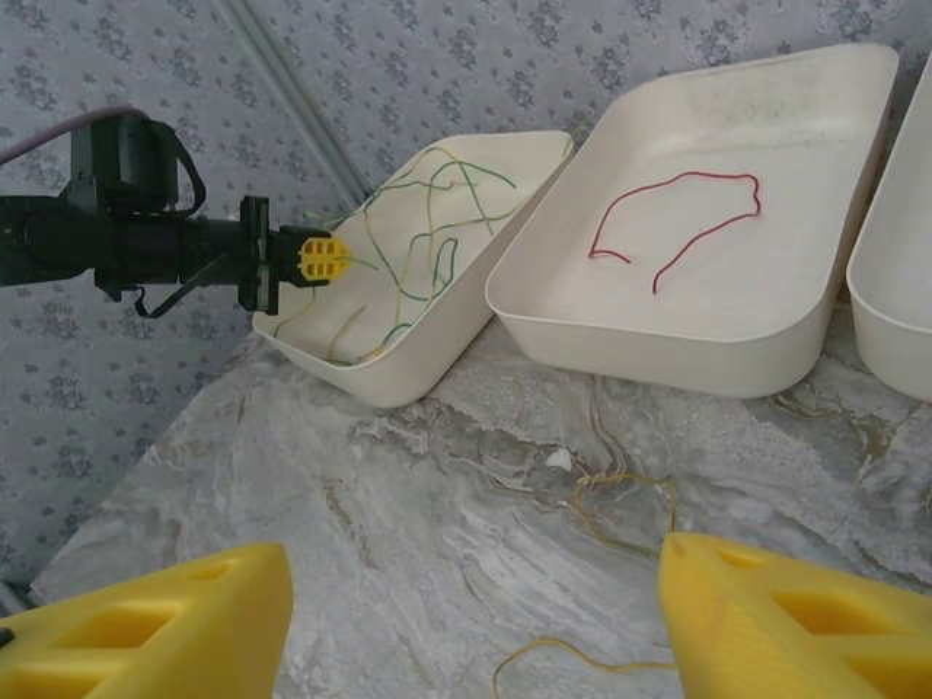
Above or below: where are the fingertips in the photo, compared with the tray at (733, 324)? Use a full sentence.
The fingertips appear below the tray at (733, 324) in the photo.

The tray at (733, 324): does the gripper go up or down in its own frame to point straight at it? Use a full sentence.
In the gripper's own frame, pointing straight at the tray at (733, 324) requires the gripper to move down.

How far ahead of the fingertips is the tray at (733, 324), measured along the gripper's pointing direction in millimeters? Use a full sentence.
Depth-wise, along the approach, the tray at (733, 324) lies in front of the fingers by 337 mm.

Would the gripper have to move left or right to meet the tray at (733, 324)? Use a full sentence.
To center on the tray at (733, 324), the arm must translate right.

